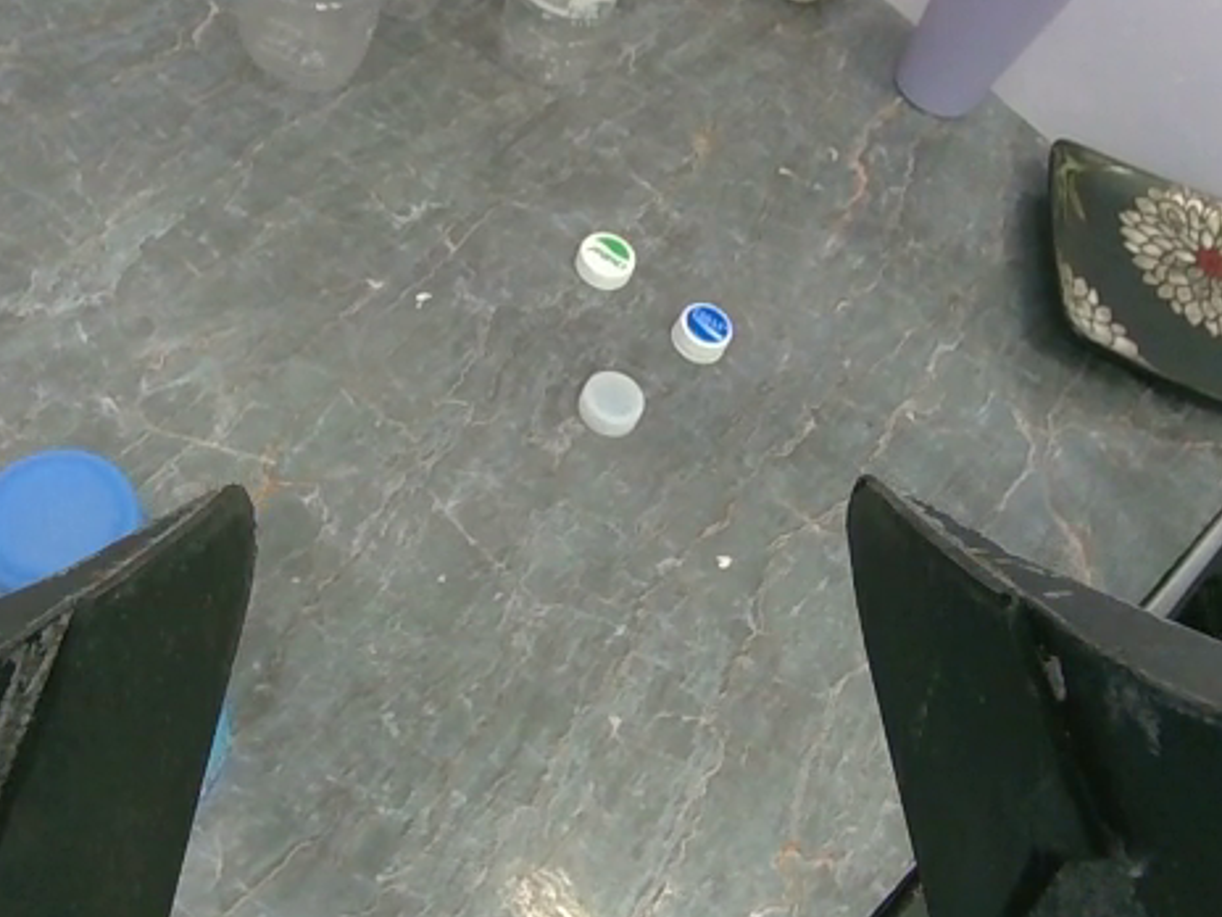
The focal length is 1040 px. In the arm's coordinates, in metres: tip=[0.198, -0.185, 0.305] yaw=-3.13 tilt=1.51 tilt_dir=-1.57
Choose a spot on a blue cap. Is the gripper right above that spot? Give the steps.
Blue cap: pixel (53, 507)
Spot straight below the gripper: (375, 884)
Error right in the image ≈ -0.087 m
Error up in the image ≈ 0.028 m
Image right, in the arm's axes = (cos(yaw), sin(yaw)) = (cos(-3.13), sin(-3.13)) = (-1.000, -0.012)
Image up, in the arm's axes = (-sin(yaw), cos(yaw)) = (0.012, -1.000)
Move = error right × image right + error up × image up = -0.087 × (-1.000, -0.012) + 0.028 × (0.012, -1.000) = (0.087, -0.027) m
Target = tip + move = (0.198, -0.185) + (0.087, -0.027) = (0.285, -0.212) m
Distance to move = √(0.087² + (-0.027)²) = 0.091 m
Lined up (within 0.02 m)? 0.091 ≥ 0.02, so no
